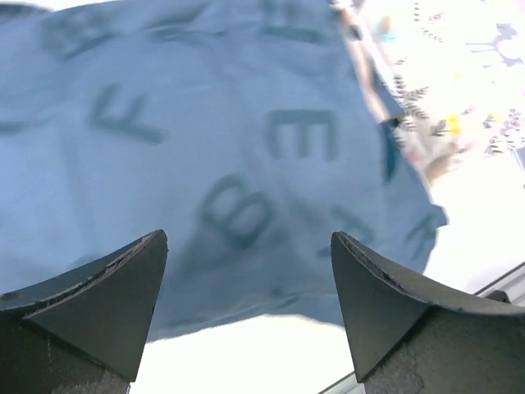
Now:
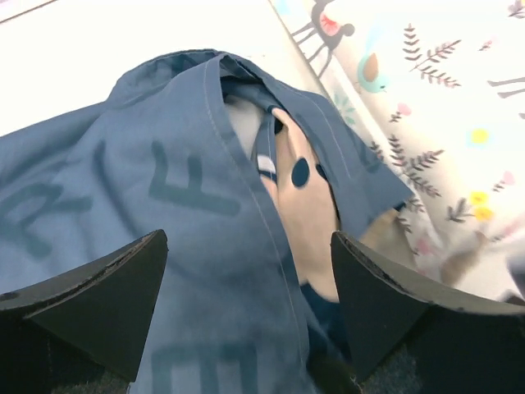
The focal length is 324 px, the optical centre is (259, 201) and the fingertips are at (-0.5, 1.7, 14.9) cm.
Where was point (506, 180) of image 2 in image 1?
[471, 108]
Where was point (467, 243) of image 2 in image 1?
[444, 150]
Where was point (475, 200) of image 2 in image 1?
[450, 121]
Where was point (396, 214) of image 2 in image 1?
[394, 134]
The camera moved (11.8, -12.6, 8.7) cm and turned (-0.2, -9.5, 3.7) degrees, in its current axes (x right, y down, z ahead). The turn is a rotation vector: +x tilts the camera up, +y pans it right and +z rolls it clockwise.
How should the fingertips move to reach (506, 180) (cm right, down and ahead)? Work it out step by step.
In image 1: (471, 108)
Lens distortion: small
Without the rotation = (471, 108) rotated by (0.2, 9.5, -3.7) degrees = (550, 77)
Parallax in y = 77 - 180 = -103 px
Pixels from centre = 77 - 201 = -124 px
Depth = (focal length * move down - pixels from centre * move ahead) / parallax = (324 * (-12.6) - (-124) * 8.7) / (-103) = (-4082.4 - (-1078.8)) / (-103) = -3003.6 / (-103) = 29.2 cm
Right of the camera ≈ 22.6 cm
Down from the camera ≈ -1.9 cm
Offset = (right, down, depth) - fingertips = (22.6, -1.9, 29.2) - (-0.5, 1.7, 14.9) = (23.1, -3.6, 14.3) cm
If I closed now, would that point be between the fingertips? no
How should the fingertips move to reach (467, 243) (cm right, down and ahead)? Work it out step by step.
In image 1: (444, 150)
Lens distortion: small
Without the rotation = (444, 150) rotated by (0.2, 9.5, -3.7) degrees = (519, 128)
Parallax in y = 128 - 243 = -115 px
Pixels from centre = 128 - 201 = -73 px
Depth = (focal length * move down - pixels from centre * move ahead) / parallax = (324 * (-12.6) - (-73) * 8.7) / (-115) = (-4082.4 - (-635.1)) / (-115) = -3447.3 / (-115) = 30.0 cm
Right of the camera ≈ 19.5 cm
Down from the camera ≈ 3.9 cm
Offset = (right, down, depth) - fingertips = (19.5, 3.9, 30.0) - (-0.5, 1.7, 14.9) = (20.0, 2.2, 15.1) cm
If I closed now, would that point be between the fingertips? no
